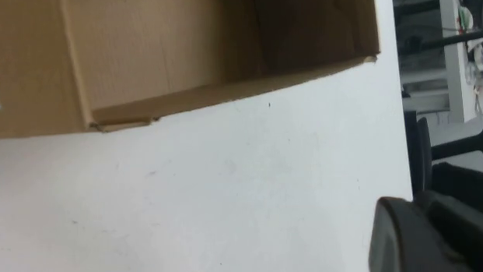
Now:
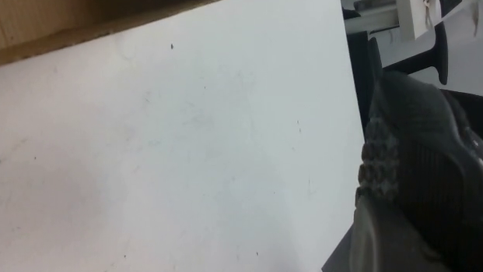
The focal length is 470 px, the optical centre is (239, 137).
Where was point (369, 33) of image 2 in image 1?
[417, 113]
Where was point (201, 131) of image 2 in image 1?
[283, 176]
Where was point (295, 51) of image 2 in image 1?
[360, 120]
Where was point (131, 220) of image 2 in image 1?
[228, 237]
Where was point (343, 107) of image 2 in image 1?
[396, 176]
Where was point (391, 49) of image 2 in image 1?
[437, 131]
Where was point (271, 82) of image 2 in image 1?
[339, 144]
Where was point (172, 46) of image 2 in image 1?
[269, 104]
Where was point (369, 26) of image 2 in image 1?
[419, 107]
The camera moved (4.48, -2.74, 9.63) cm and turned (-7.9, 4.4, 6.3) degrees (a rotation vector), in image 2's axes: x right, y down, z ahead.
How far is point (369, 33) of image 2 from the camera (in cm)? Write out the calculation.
Same point in image 1: (417, 113)
Lens distortion: small
With the camera's turn undone = (417, 113) rotated by (7.9, -4.4, -6.3) degrees = (373, 31)
Parallax in x = 373 − 369 = 4 px, too small to triangulate
Depth ≈ 137.0 cm
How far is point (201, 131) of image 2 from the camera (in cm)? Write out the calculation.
Same point in image 1: (283, 176)
Lens distortion: small
With the camera's turn undone = (283, 176) rotated by (7.9, -4.4, -6.3) degrees = (247, 108)
Parallax in x = 247 − 201 = 46 px
Pixels from centre = 247 − 239 = 8 px
Depth = (focal length × move right − pixels from centre × move ahead) ÷ parallax = (470 × 4.48 − 8 × 9.63) ÷ 46 = (2105.6 − 77.04) ÷ 46 = 2028.56 ÷ 46 = 44.1 cm
